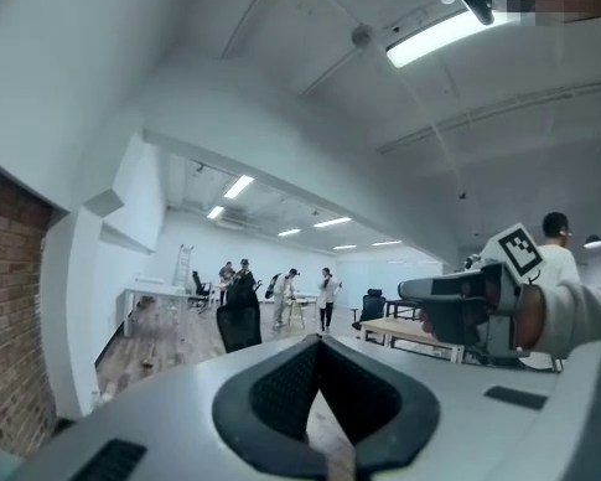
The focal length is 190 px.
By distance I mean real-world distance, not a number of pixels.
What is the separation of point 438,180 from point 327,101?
2808 mm

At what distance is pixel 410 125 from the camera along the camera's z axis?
2.17 meters

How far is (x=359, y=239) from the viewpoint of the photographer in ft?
18.59

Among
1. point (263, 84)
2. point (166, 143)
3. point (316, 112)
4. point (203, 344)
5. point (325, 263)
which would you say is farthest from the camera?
point (325, 263)

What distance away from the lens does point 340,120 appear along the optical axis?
2.29 metres

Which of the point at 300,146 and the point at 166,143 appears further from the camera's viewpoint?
the point at 300,146

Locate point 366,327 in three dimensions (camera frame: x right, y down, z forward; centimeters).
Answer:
(84.8, 115.2, 222.6)

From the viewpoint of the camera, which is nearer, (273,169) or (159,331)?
(273,169)

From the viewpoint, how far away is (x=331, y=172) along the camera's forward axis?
7.100 ft

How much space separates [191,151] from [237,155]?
38.9 cm

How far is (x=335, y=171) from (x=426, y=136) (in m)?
1.59

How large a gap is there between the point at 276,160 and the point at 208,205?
5.08 m

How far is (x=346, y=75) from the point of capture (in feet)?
5.47

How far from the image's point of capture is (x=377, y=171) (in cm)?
275.3

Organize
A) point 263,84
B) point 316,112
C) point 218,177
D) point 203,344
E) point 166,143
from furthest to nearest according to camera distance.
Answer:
point 218,177 > point 203,344 > point 316,112 > point 263,84 > point 166,143

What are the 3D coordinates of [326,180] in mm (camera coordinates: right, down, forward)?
(295, -700, 2105)

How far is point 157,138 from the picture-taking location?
3.904 feet

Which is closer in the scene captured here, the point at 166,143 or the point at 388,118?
the point at 166,143

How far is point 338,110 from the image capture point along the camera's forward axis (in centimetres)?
222.1

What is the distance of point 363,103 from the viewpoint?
2026 mm

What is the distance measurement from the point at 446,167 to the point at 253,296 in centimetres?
386.0

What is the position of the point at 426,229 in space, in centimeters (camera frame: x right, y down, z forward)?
(306.6, -27.1, 398.5)

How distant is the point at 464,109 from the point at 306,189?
2366 millimetres
